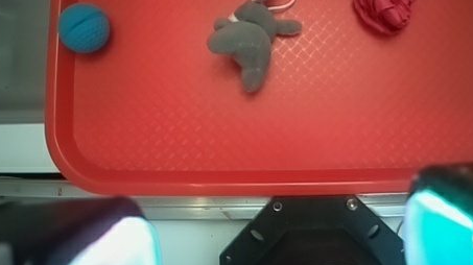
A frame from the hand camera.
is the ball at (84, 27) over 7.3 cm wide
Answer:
no
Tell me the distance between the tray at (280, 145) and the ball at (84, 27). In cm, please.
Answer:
The distance is about 19.5 cm.
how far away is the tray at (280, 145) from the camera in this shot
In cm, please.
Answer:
I'd say 30.3 cm.
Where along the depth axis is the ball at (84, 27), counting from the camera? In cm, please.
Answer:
Maybe 28.4 cm.
